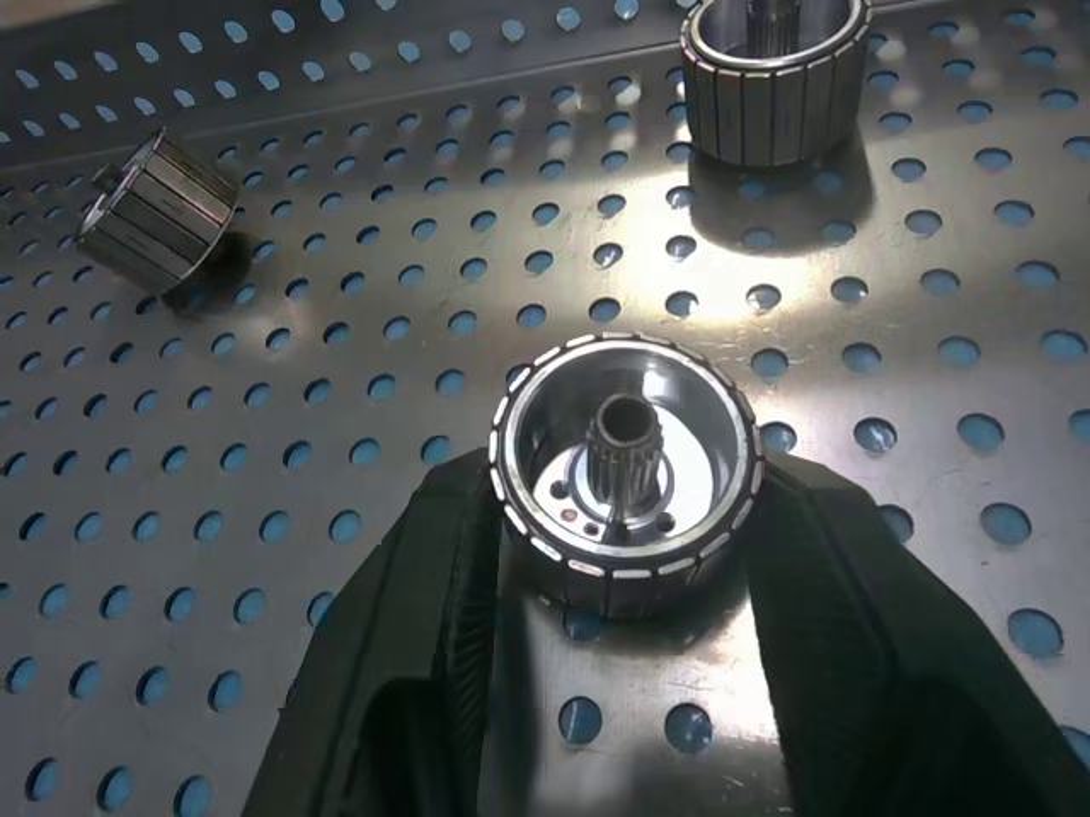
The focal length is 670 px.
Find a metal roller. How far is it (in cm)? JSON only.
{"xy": [774, 67], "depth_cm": 12.9}
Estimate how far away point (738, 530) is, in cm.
8.8
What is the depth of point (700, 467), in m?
0.10
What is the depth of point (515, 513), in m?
0.09
